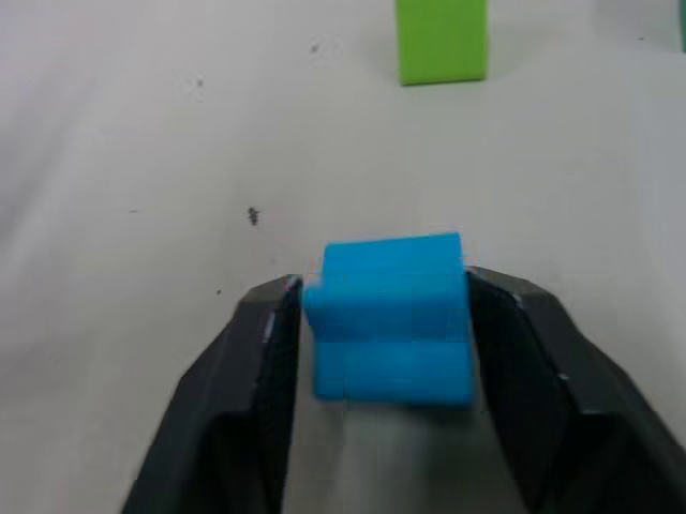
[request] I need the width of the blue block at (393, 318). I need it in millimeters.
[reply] 32 millimeters
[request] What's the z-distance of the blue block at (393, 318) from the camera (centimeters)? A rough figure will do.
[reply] 8 centimeters
